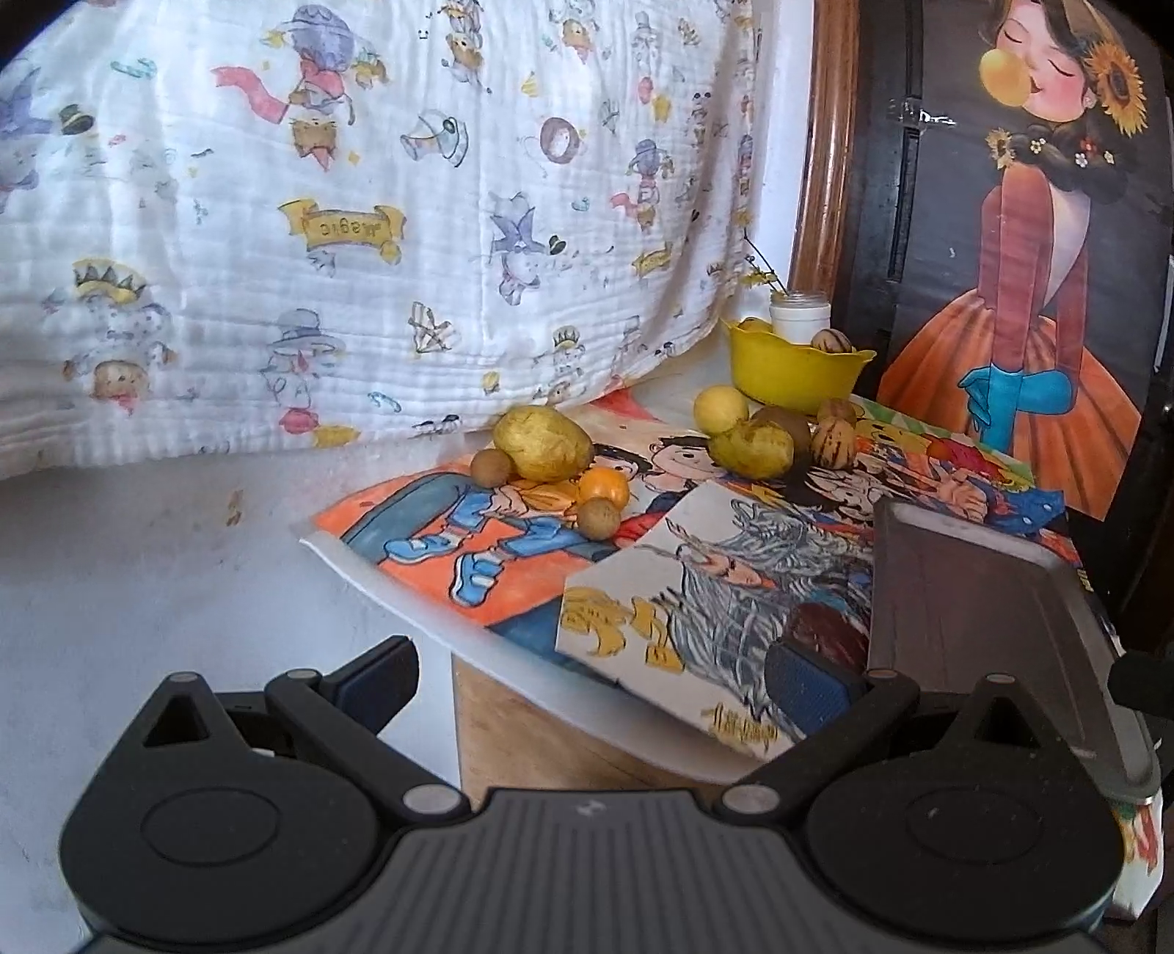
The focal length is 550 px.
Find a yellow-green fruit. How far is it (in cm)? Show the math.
Position in the image: (548, 448)
Edges: (516, 407), (571, 477)
Apparent size = √((571 − 516)² + (477 − 407)²) = 89 px
Actual size ≈ 6.2 cm
Depth = focal length × actual size / apparent size = 550 × 6.2 / 89 = 38.3 cm
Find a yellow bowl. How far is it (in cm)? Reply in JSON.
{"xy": [780, 372], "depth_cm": 63.0}
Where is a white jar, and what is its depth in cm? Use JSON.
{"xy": [800, 316], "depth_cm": 61.5}
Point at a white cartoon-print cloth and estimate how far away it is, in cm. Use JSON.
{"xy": [279, 223], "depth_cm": 19.1}
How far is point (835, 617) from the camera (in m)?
0.264
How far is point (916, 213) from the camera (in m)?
0.772
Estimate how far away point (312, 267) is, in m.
0.216
